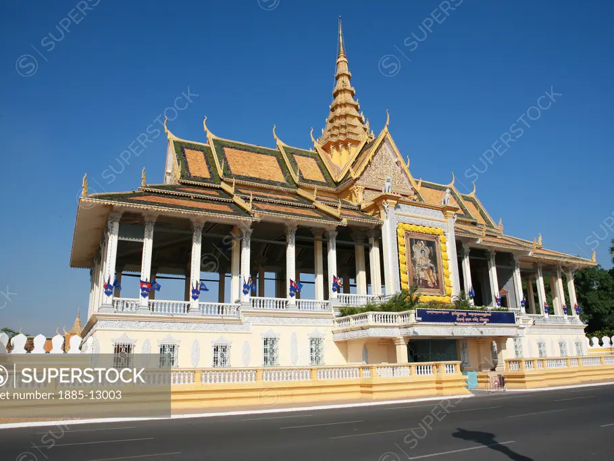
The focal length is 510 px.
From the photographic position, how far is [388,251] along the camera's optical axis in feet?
83.6

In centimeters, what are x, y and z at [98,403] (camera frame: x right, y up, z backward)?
(-553, -461, -1376)

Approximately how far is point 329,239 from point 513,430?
638 inches

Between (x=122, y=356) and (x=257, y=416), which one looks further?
(x=122, y=356)

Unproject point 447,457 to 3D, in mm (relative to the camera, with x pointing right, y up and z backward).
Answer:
(1982, -3205, -7183)

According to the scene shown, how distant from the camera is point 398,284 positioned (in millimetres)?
25307

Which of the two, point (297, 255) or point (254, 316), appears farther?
point (297, 255)

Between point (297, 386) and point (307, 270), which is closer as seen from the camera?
point (297, 386)

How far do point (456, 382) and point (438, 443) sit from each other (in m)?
11.2

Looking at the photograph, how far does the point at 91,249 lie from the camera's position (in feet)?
92.4

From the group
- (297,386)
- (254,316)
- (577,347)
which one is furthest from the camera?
(577,347)

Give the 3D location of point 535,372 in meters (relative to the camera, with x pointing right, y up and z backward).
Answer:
(9.38, -5.80, -20.79)

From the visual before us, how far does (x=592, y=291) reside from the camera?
166 ft

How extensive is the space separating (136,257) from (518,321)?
800 inches

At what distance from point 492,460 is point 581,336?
29.7 meters

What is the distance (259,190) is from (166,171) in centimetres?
641

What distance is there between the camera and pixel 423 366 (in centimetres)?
1887

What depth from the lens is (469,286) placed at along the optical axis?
93.5ft

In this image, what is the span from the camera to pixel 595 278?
5158 centimetres

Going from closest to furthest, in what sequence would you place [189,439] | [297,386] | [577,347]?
[189,439], [297,386], [577,347]

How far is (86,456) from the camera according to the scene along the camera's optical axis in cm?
781

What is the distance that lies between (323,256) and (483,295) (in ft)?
36.6

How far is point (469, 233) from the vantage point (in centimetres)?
2920
